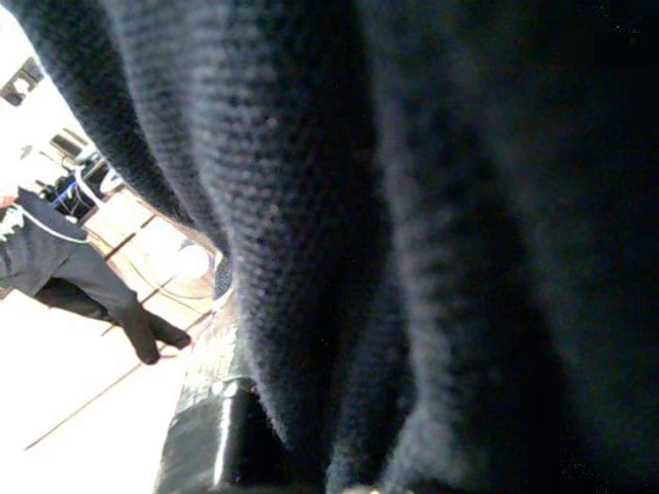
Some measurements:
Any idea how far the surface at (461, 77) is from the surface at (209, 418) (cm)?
5
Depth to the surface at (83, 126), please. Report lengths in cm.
7
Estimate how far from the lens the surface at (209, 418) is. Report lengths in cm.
6
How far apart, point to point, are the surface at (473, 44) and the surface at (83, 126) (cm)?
6
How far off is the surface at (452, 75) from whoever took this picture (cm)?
5
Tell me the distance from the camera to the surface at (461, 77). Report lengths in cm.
5
